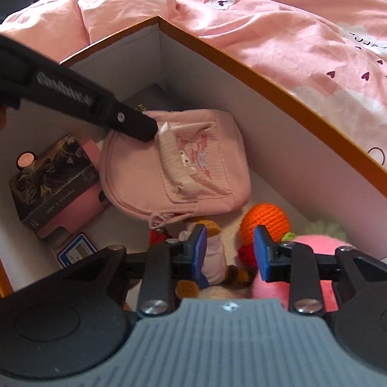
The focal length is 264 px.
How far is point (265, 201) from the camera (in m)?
0.247
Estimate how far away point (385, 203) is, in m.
0.151
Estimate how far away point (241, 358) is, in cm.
4.0
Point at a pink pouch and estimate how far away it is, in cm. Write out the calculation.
Location: (184, 167)
Edges: (162, 111), (183, 219)
Span in pixels = √((183 − 162)² + (219 − 111)²) = 110 px
Actual span ≈ 8.3 cm
Depth = focal length × actual span ÷ span in pixels = 264 × 8.3 ÷ 110 = 19.9 cm
